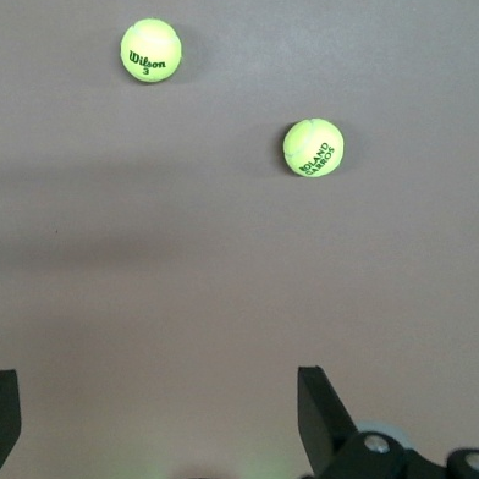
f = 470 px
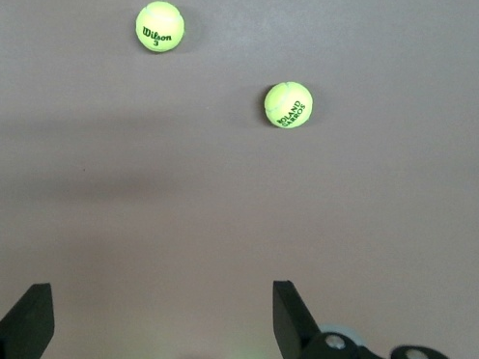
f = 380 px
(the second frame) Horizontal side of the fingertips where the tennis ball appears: left
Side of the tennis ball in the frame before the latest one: left.
